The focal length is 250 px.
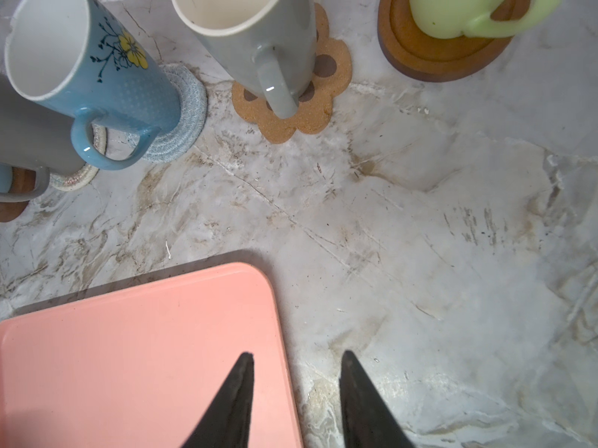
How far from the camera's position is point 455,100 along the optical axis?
205mm

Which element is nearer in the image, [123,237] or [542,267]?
[542,267]

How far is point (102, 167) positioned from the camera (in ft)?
0.64

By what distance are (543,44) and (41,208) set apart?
545mm

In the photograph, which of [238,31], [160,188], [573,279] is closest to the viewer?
[238,31]

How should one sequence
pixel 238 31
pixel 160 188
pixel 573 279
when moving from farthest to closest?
1. pixel 160 188
2. pixel 573 279
3. pixel 238 31

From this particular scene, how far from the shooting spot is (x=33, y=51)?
0.626 ft

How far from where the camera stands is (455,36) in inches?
7.69

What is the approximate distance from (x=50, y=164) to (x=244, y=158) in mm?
217

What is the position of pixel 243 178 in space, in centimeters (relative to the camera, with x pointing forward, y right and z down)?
(25.0, -5.6, -4.3)

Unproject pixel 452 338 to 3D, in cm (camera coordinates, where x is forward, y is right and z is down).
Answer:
(19.6, 11.8, 8.3)

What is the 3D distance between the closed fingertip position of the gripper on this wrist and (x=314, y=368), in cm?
14.4

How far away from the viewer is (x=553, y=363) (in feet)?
0.59

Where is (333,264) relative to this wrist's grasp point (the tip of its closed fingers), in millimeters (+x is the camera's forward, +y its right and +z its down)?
(128, 32, -17)

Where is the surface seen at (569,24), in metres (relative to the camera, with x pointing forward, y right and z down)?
(0.188, 0.202, -0.140)

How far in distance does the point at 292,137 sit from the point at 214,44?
0.344ft

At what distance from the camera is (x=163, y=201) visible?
0.896ft

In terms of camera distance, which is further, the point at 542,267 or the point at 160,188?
the point at 160,188

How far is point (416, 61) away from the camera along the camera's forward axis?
20.5 cm

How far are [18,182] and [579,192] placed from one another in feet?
1.90

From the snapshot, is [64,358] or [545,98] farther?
[64,358]

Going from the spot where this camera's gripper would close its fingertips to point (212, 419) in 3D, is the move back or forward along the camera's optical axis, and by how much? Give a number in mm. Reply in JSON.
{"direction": "back", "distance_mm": 31}

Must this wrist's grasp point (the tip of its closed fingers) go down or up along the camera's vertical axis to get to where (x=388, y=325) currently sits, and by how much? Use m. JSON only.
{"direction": "down", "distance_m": 0.029}

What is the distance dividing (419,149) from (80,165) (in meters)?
0.37

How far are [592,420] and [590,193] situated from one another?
0.14 m

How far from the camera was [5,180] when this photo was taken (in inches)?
12.48

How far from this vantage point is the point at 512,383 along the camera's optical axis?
0.604ft
